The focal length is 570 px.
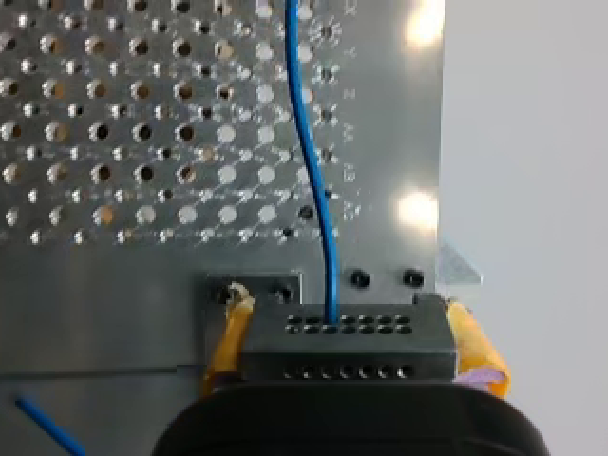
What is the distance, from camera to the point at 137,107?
288mm

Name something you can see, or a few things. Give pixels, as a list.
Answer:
- grey connector (348,337)

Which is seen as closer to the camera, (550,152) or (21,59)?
(21,59)

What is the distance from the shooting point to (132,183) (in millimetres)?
290

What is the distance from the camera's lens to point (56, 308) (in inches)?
11.51

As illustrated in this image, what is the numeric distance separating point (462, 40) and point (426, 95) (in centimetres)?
3.5

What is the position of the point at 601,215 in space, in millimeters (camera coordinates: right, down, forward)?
(169, -7, 318)

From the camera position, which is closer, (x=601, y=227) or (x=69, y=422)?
(x=69, y=422)

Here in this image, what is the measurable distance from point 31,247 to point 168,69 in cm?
11.0

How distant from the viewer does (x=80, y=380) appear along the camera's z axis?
296 millimetres

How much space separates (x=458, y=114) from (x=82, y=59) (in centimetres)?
19.1

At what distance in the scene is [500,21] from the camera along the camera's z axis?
0.30 metres

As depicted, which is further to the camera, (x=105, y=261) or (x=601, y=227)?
(x=601, y=227)

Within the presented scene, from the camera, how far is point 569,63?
0.30 meters

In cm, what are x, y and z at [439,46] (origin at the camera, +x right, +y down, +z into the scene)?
(7.1, -9.4, 29.7)

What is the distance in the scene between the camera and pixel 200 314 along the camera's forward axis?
29.9cm

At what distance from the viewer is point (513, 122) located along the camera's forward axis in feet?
1.01

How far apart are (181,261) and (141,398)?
0.243 ft
